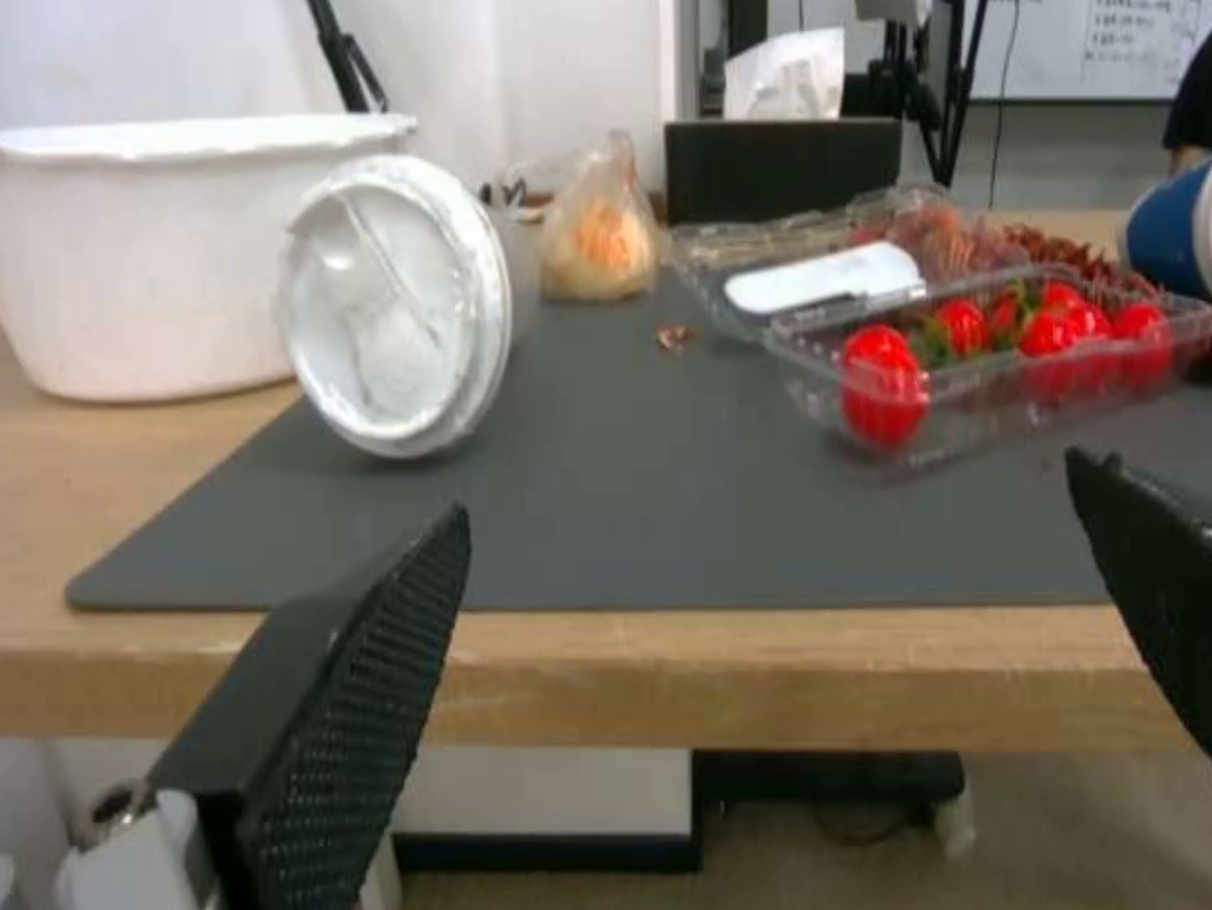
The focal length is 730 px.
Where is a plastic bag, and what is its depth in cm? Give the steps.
Location: (602, 236)
Edges: (544, 216), (652, 216)
Apparent size = 652 - 544 = 108 px
Physical size ≈ 7.3 cm
Depth = focal length × physical size / apparent size = 730 × 7.3 / 108 = 49.3 cm
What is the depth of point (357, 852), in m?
0.08
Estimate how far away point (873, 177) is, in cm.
70.8
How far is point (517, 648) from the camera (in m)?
0.20
